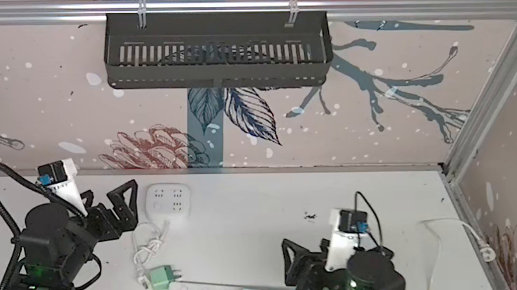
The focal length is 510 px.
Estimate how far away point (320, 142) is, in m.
1.23
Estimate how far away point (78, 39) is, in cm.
102.0
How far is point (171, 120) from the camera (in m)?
1.18
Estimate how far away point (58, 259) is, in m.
0.67
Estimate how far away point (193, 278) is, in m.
1.04
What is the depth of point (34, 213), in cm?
67.0
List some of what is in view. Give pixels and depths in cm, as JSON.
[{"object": "black hanging wire basket", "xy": [142, 50], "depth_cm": 95.8}, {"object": "white square power strip", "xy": [170, 200], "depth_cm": 114.7}, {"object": "white power strip cable", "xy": [486, 254], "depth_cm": 110.8}]
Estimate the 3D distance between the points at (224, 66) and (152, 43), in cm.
18.3
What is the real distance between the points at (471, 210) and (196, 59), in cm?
73.8
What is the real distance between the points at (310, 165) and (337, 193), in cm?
10.7
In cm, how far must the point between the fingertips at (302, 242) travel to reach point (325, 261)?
10.4
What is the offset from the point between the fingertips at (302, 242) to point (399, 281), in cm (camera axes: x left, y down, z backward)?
-6.4, 3.4, 22.4
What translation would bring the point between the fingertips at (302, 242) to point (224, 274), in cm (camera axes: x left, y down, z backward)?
11.1, 7.7, -21.1
